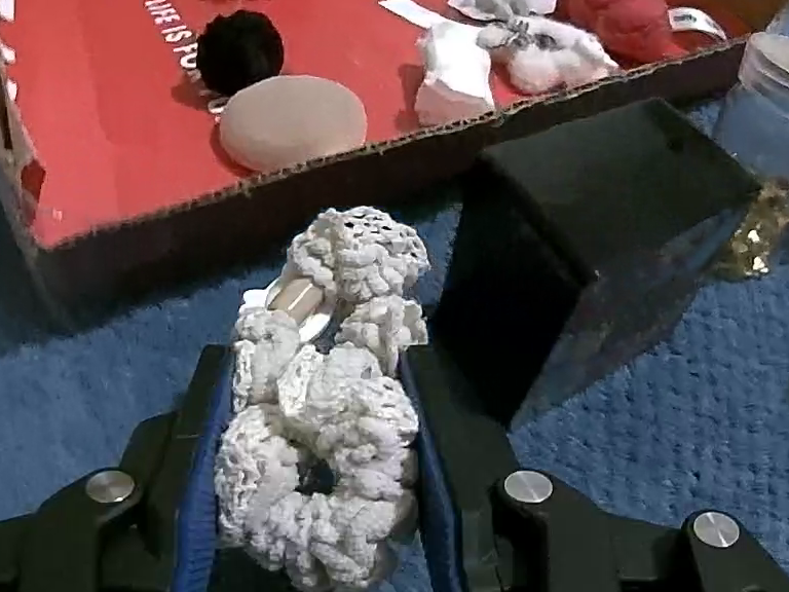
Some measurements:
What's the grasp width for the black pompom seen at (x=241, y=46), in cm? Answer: About 3.6cm across.
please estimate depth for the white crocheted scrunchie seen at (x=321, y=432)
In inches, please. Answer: About 3.8in from the camera.
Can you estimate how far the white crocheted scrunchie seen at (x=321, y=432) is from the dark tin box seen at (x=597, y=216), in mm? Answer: About 70mm apart.
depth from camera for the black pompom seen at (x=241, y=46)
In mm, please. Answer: It's about 239mm away.
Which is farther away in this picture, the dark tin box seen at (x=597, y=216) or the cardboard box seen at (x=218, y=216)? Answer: I think the cardboard box.
